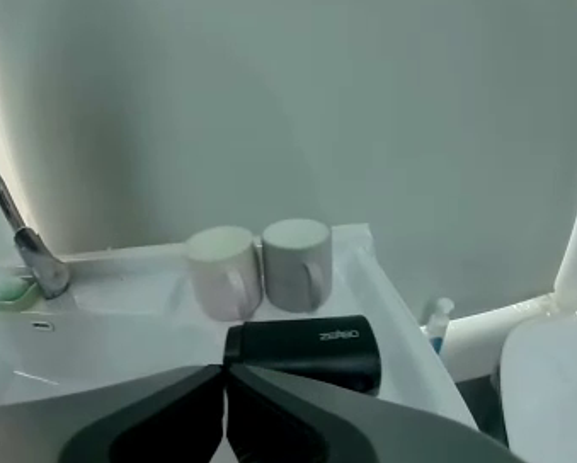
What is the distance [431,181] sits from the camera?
52.2cm

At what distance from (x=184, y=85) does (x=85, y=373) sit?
0.509 m

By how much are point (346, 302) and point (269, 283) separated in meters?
0.100

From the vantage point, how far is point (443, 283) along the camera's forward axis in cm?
62.7

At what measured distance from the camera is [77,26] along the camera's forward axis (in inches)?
12.39

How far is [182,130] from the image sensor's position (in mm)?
434

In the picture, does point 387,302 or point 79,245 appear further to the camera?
point 79,245

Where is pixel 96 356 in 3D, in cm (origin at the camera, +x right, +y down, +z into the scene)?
(-27.1, 18.4, 28.1)

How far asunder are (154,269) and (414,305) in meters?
0.627

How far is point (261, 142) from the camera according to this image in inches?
18.12

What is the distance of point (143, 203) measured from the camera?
48.1 centimetres

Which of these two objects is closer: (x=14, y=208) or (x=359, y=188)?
(x=14, y=208)

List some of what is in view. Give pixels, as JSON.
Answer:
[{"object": "black hair dryer", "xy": [308, 351]}]

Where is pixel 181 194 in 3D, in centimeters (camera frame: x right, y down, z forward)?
(-21.3, -7.6, 48.4)

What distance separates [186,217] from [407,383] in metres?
0.468

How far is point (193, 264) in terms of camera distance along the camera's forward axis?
0.272m

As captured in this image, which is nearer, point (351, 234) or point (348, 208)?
point (351, 234)

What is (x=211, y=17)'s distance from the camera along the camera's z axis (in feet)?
1.177
